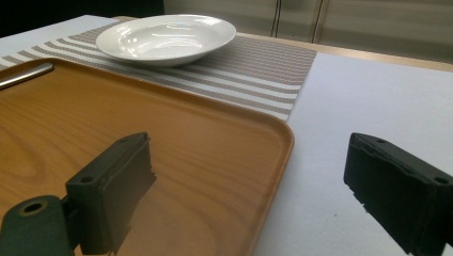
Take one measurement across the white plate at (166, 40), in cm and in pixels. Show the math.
Actual size ≈ 19.5 cm
Opposite edges: (96, 40), (230, 40)
Apparent size = 230 - 96 = 134 px
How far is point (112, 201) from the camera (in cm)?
6.8
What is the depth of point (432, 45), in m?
1.142
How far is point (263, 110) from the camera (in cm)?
25.3
